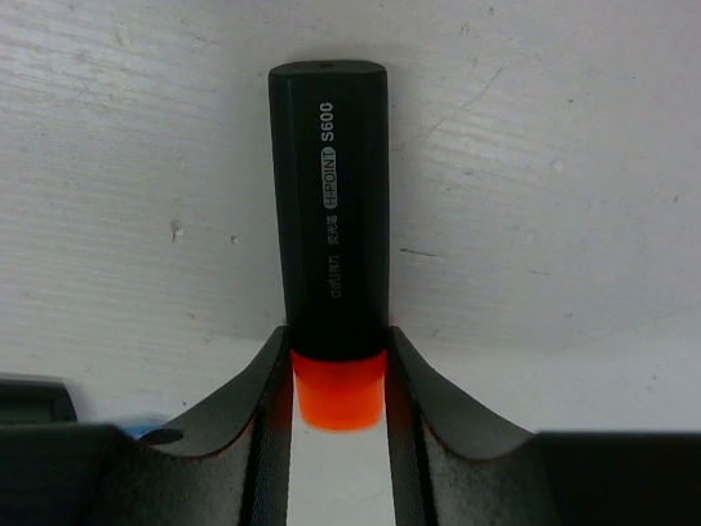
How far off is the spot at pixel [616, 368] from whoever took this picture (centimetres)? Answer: 16.5 centimetres.
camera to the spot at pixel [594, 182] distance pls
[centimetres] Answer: 12.6 centimetres.
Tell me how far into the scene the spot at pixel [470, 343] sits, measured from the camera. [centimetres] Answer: 15.6 centimetres.
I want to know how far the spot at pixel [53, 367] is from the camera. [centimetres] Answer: 15.7 centimetres.
